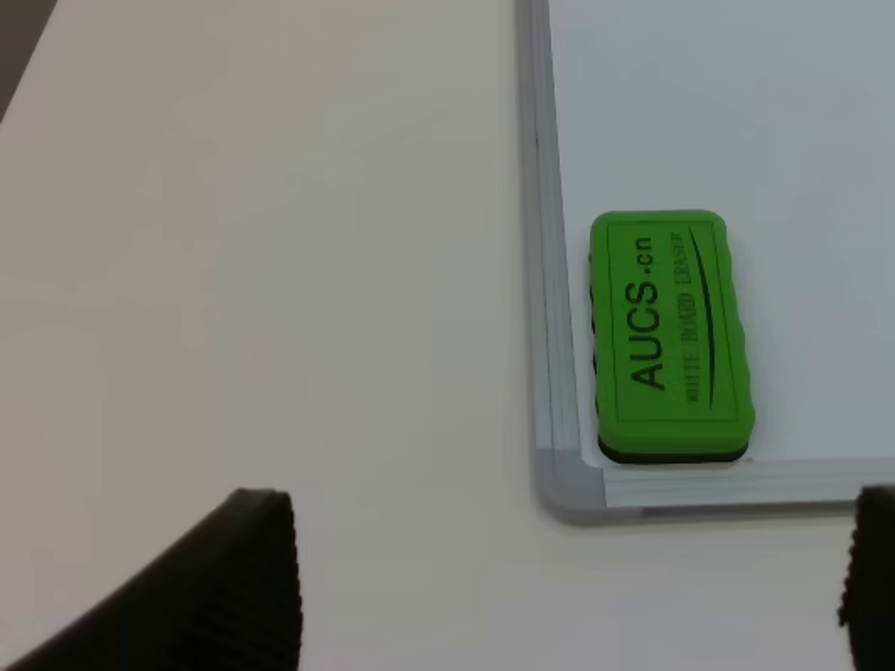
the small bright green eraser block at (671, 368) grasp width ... 57 millimetres
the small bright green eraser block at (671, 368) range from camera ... 389 millimetres
